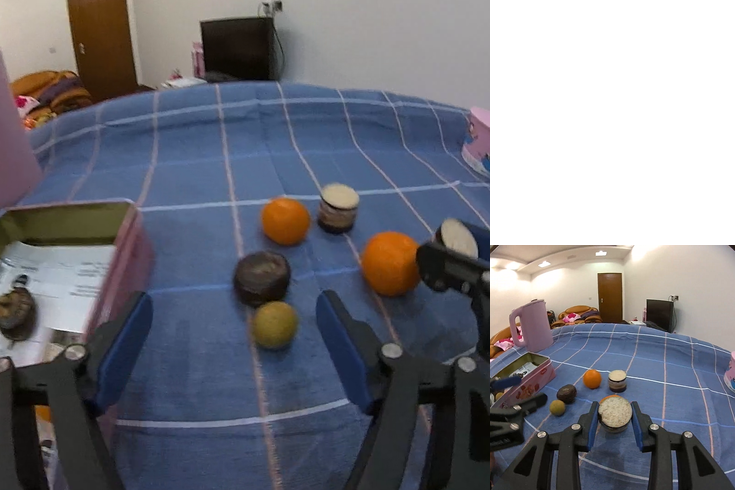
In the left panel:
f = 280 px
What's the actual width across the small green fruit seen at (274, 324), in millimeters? 26 mm.
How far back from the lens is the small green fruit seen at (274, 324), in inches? 5.6 in.
